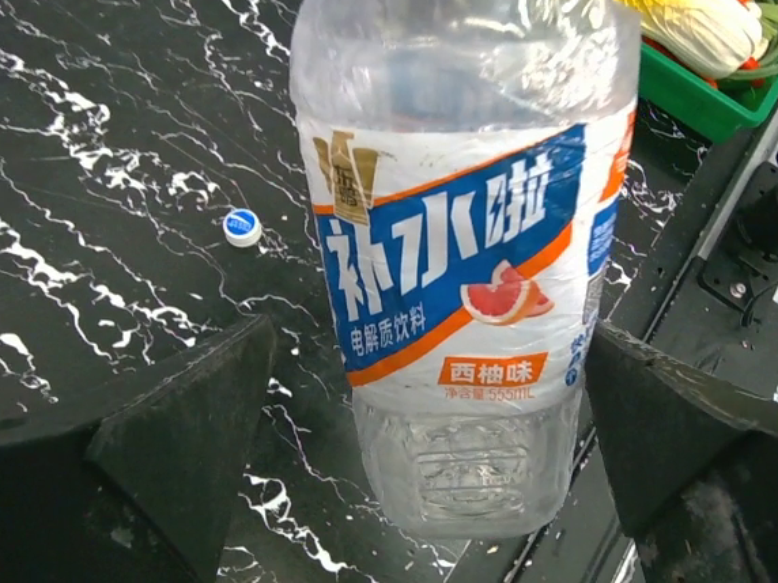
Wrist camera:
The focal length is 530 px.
Prompt: For someone opposite the camera, to bring the white cap at pixel x=242, y=228 closer to the bottle at pixel x=465, y=63, should I say move it to your left or right?
Response: Left.

Prompt: Which way, right or left, would the bottle at pixel x=465, y=63 travel in the picture if someone kicked it straight at the white cap at pixel x=242, y=228?
Response: Left.

Prompt: A laser rangefinder at the camera fires one pulse that strikes both the white cap at pixel x=242, y=228 and the bottle at pixel x=465, y=63. Does the reflection off the white cap at pixel x=242, y=228 come back later?
Response: Yes.

